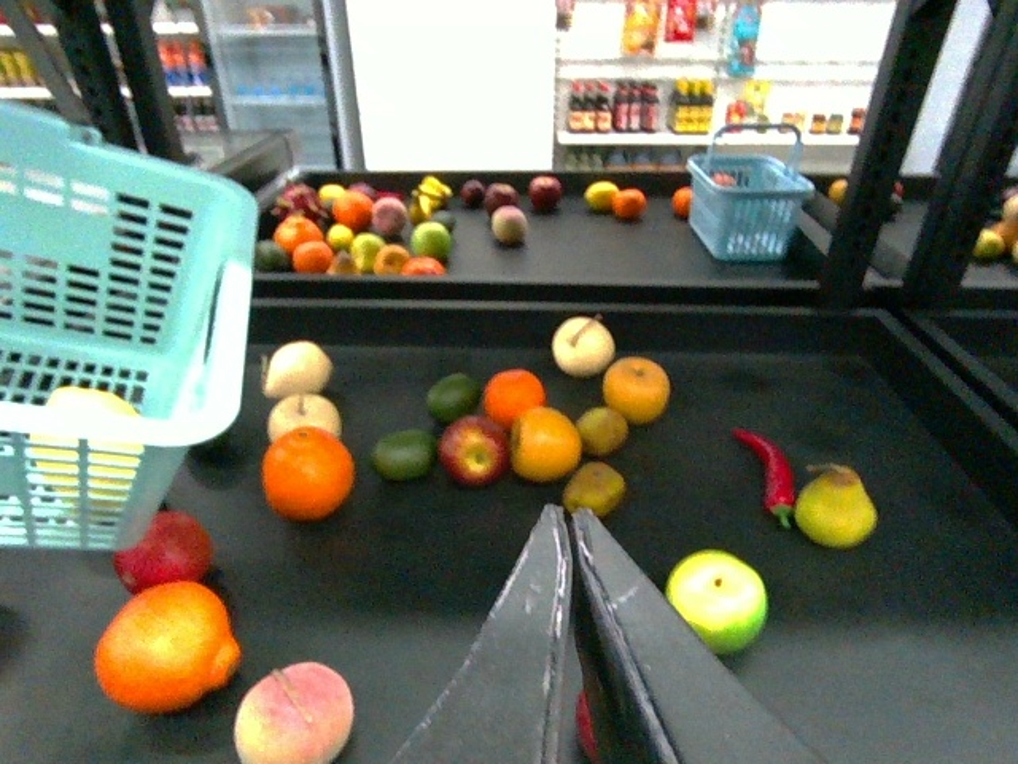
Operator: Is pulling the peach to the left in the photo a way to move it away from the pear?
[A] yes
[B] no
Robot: [A] yes
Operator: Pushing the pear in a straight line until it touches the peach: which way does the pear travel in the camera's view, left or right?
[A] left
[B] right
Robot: [A] left
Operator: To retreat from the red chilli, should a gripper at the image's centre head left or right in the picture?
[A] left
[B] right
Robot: [A] left
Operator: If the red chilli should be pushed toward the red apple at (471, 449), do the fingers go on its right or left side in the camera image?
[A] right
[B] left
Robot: [A] right
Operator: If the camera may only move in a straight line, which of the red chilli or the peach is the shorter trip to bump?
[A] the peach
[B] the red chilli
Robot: [A] the peach
